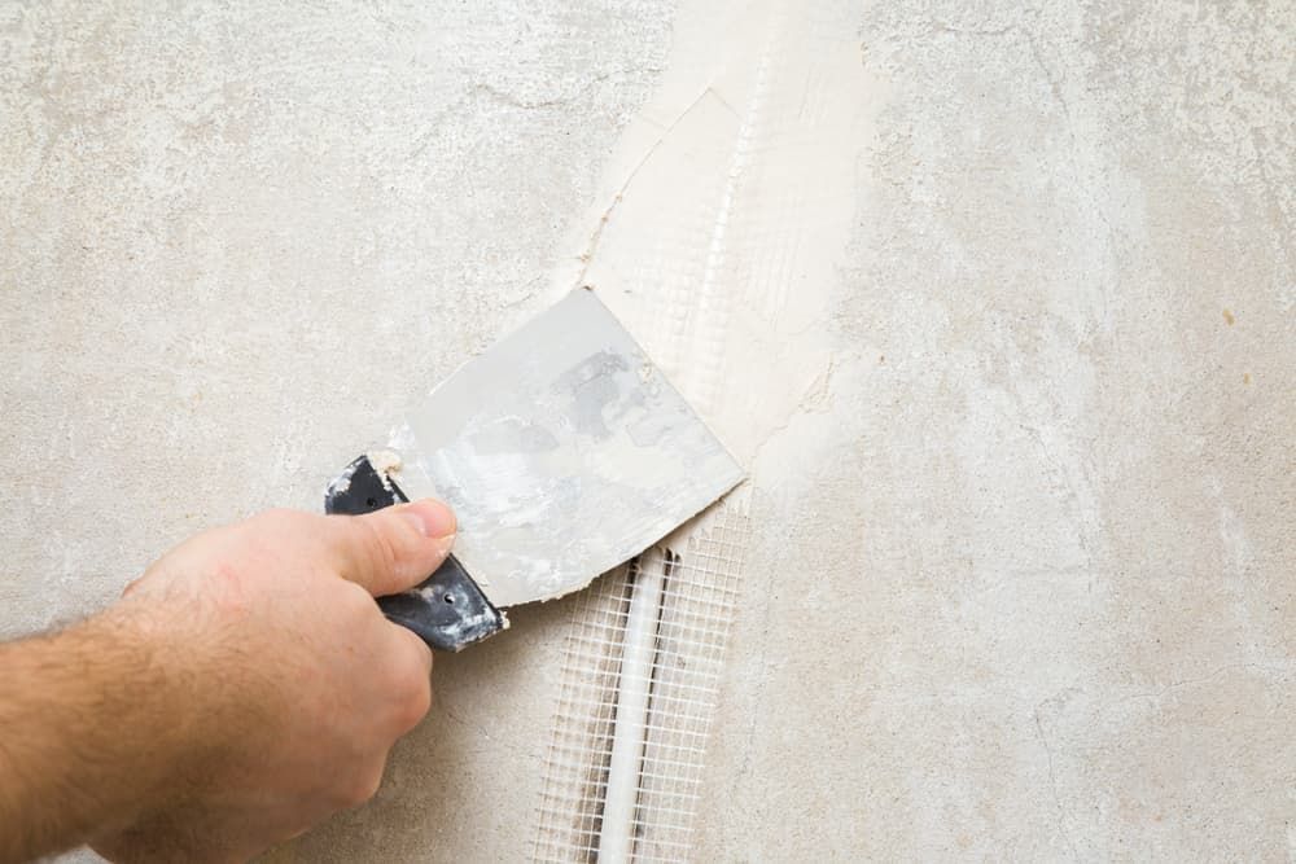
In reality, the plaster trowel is 0.10 m wide.
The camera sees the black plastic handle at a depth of 0.49 m.
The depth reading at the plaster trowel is 0.51 m.
